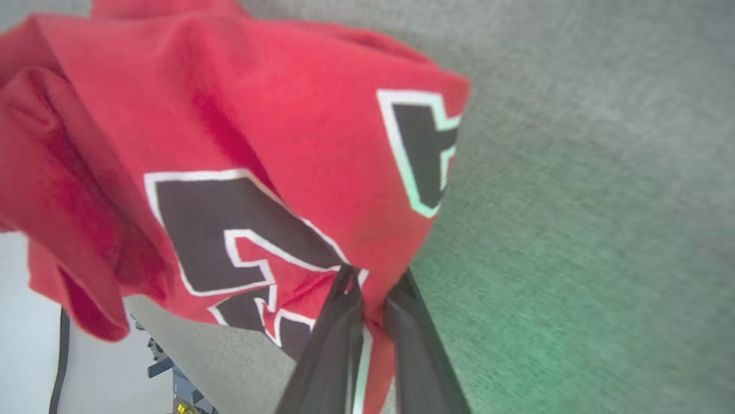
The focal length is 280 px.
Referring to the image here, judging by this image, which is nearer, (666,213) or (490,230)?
(666,213)

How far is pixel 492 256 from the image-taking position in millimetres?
103

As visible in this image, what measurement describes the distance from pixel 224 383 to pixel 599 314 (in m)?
0.221

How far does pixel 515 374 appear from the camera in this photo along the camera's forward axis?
0.347 feet

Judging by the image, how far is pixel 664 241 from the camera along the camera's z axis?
76 mm

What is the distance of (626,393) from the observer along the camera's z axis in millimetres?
92

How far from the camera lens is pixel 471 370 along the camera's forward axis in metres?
0.112

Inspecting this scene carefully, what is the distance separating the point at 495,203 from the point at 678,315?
0.217ft

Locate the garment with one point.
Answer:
[275, 133]

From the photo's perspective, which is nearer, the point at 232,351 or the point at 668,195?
the point at 668,195

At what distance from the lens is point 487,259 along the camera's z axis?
104 millimetres

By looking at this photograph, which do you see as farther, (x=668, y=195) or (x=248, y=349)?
(x=248, y=349)

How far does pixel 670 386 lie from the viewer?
8.6cm

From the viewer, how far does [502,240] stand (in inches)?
3.94

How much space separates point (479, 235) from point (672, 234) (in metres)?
0.053

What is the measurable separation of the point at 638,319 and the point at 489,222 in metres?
0.055

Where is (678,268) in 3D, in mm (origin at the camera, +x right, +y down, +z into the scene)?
(95, 19, 82)

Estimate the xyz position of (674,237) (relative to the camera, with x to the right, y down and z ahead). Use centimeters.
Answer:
(8.8, 0.9, 7.7)
